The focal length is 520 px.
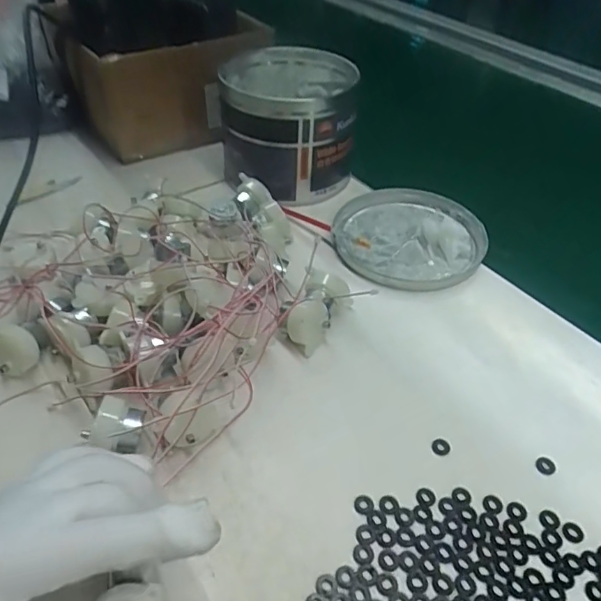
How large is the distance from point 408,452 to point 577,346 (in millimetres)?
163

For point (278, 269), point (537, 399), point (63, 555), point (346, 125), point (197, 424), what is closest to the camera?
point (63, 555)

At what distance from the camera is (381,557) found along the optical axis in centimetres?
26.6

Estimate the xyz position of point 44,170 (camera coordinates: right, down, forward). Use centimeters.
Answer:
(-25.7, -13.0, 52.4)

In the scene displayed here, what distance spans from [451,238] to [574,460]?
0.679 ft

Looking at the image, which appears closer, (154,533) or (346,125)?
(154,533)

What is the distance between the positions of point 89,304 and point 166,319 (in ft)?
0.17

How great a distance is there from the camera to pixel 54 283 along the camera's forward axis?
371 millimetres

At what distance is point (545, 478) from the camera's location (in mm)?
301

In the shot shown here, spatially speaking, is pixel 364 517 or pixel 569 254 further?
pixel 569 254

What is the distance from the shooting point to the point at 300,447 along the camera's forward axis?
1.025ft

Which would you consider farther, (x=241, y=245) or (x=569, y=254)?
(x=569, y=254)

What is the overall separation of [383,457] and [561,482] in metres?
0.10

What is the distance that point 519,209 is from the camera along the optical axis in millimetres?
875

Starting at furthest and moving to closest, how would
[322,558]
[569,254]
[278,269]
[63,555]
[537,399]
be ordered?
[569,254], [278,269], [537,399], [322,558], [63,555]

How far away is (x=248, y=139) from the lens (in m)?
0.47

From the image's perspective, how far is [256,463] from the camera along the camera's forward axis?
302 mm

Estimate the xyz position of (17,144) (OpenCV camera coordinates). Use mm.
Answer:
(-306, -168, 564)

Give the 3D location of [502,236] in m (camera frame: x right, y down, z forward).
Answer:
(0.347, -0.110, 0.897)

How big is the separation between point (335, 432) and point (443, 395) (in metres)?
0.08

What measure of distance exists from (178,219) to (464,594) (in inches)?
12.36

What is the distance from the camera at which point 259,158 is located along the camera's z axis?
472mm

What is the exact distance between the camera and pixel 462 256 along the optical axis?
1.459 ft
